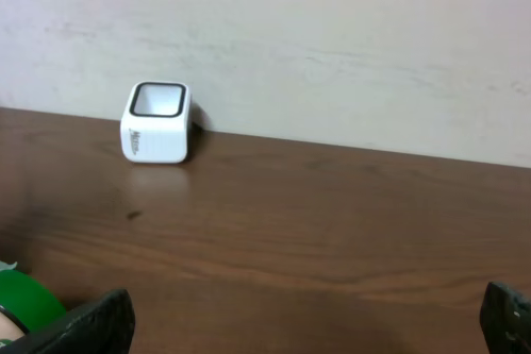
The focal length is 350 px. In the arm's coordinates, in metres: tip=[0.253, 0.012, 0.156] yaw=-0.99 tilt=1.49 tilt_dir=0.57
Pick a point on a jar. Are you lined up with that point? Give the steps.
Jar: at (12, 306)
Where the gripper would land if lowered straight down: below the picture
Offset right in the picture ≈ -0.166 m
Offset up in the picture ≈ 0.078 m
Picture right, in the arm's axes = (cos(yaw), sin(yaw)) = (cos(-0.99), sin(-0.99)) = (0.549, -0.836)
Picture up, in the arm's axes = (-sin(yaw), cos(yaw)) = (0.836, 0.549)
Move = offset right * picture right + offset up * picture up = -0.166 * (0.549, -0.836) + 0.078 * (0.836, 0.549) = (-0.026, 0.182) m
Goal = tip + move = (0.253, 0.012) + (-0.026, 0.182) = (0.227, 0.194) m
Distance to move = sqrt((-0.026)^2 + 0.182^2) = 0.184 m
Lined up (within 0.02 m)? 0.184 >= 0.02, so no
